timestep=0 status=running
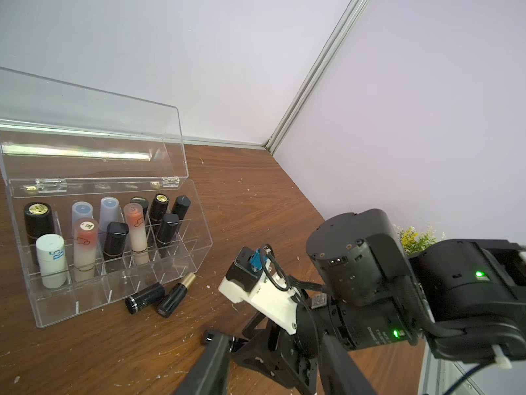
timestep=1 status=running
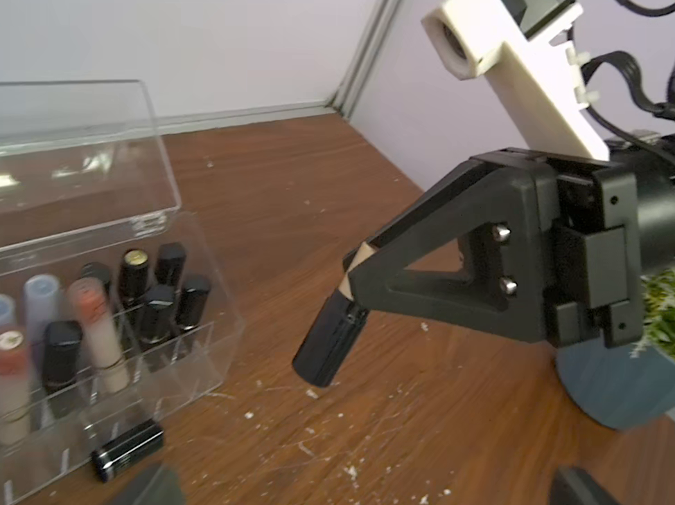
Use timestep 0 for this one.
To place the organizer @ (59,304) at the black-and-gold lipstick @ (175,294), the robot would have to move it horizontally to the right in the image.
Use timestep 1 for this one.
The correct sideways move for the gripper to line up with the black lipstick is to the left.
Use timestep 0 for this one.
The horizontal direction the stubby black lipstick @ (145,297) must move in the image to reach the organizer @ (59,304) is left.
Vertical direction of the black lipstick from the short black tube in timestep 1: up
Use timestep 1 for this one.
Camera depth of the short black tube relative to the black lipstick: farther.
